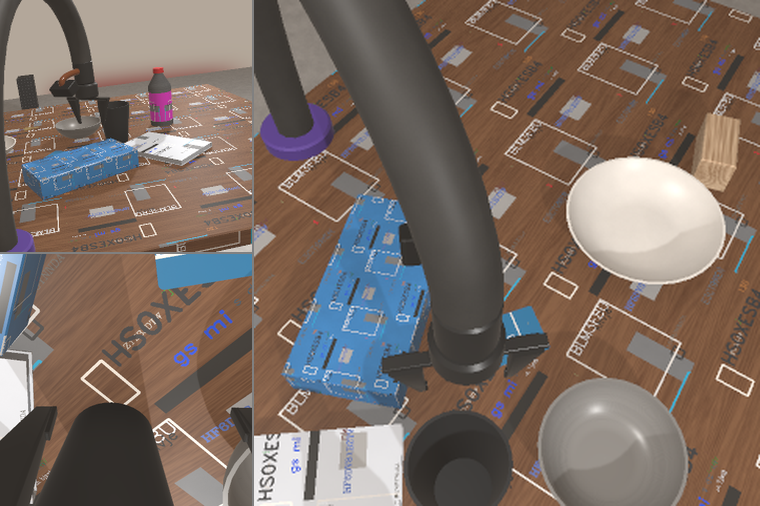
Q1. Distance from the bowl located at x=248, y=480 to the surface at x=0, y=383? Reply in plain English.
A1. Straight-line distance, the surface at x=0, y=383 to the bowl located at x=248, y=480: 7.1 inches.

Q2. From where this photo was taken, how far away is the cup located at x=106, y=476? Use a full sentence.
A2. From where the picture was taken, the cup located at x=106, y=476 is about 5.4 inches away.

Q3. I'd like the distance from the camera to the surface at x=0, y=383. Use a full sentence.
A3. Along the camera's viewing axis, the surface at x=0, y=383 is 7.0 inches out.

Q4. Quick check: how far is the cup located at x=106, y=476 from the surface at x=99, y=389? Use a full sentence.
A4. The straight-line distance between the cup located at x=106, y=476 and the surface at x=99, y=389 is 2.7 inches.

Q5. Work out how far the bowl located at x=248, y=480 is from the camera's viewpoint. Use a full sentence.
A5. The bowl located at x=248, y=480 is at a depth of 8.6 inches.

